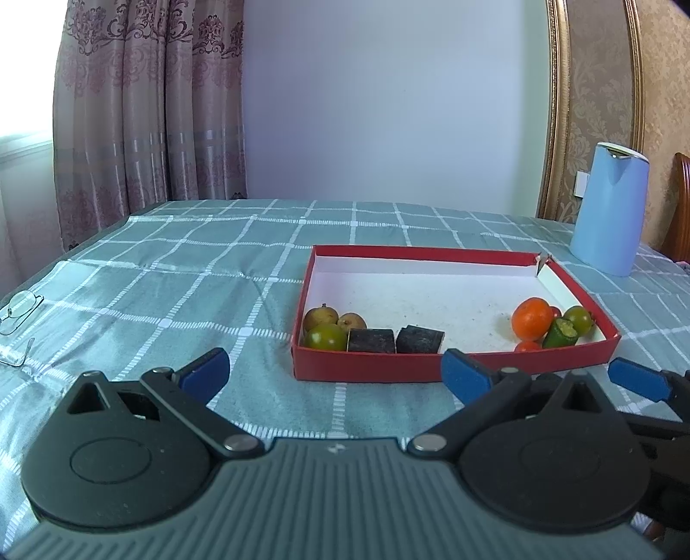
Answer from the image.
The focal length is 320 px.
**What distance separates the red tray seen at (367,369) from the camera? Report lengths in inches. Digits only.**
8.5

**What's the range from the camera to the green fruit seen at (326,337)? Report lengths in inches. Digits only.**
9.0

**Estimate how far from the lens the point at (185,258) is. Report lengths in inches. Digits only.**
16.2

**What depth does the camera see the point at (500,20) at? Report lengths in inches. Digits only.**
30.0

**Is it the case that the point at (296,359) is closer to the camera than the light blue kettle seen at (609,216)? Answer yes or no.**
yes

